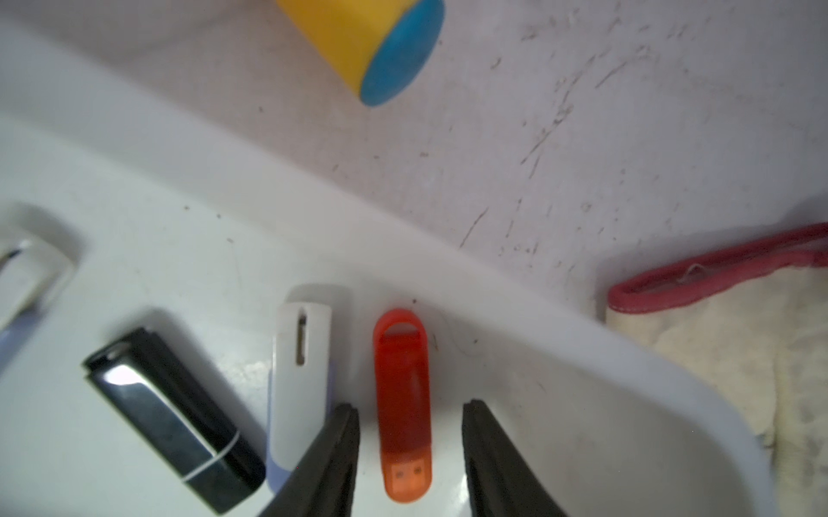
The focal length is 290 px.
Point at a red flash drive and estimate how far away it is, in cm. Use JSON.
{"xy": [401, 338], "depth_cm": 9.2}
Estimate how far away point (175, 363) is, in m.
0.08
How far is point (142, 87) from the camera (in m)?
0.07
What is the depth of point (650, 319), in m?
0.10
